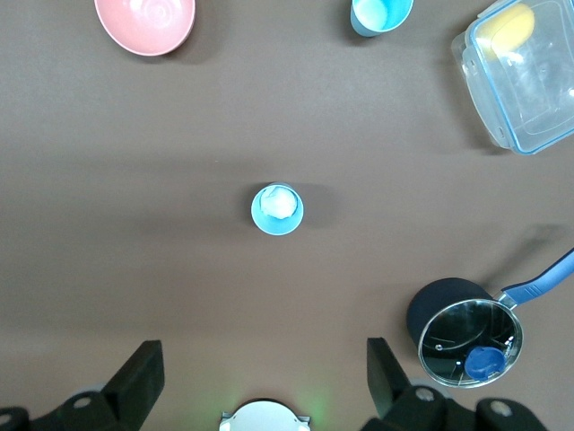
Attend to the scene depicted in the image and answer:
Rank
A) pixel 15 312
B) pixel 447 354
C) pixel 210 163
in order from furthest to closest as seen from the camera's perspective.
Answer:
pixel 15 312 > pixel 447 354 > pixel 210 163

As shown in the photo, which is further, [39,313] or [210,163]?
[39,313]

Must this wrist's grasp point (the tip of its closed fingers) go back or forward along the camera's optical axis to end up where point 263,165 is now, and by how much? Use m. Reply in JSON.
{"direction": "forward", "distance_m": 0.410}

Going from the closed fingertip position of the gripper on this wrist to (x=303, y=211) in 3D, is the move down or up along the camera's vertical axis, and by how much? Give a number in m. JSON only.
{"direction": "up", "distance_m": 0.069}

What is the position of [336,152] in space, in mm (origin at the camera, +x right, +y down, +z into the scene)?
(77, -105, 566)

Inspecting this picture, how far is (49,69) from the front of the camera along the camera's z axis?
538 mm

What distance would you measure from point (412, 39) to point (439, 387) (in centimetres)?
64.4

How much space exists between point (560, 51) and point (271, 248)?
51.9cm

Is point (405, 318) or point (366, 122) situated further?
point (405, 318)

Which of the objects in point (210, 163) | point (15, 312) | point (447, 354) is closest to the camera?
point (210, 163)

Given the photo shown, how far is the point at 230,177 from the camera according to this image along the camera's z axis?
22.86 inches

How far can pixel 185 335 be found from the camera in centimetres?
66.5

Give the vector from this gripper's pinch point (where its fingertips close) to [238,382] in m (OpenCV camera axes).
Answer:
(-0.092, 0.273, 0.530)

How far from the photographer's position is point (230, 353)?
2.212 feet

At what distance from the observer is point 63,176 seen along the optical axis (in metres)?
0.58

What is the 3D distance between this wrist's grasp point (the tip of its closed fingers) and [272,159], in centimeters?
43.6

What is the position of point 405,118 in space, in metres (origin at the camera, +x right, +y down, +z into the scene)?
(0.185, -0.155, 0.549)

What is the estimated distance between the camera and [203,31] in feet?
1.71

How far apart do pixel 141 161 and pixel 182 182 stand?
76 millimetres

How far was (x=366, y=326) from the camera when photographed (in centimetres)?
65.3

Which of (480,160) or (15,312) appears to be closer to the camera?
(480,160)

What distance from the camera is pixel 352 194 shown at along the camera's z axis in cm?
58.5

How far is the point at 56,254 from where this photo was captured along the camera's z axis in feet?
2.04

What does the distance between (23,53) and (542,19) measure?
0.76 metres

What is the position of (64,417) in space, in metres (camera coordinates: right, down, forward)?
(-0.064, 0.057, 0.097)

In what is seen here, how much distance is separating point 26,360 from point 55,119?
0.48m

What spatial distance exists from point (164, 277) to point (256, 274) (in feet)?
0.56
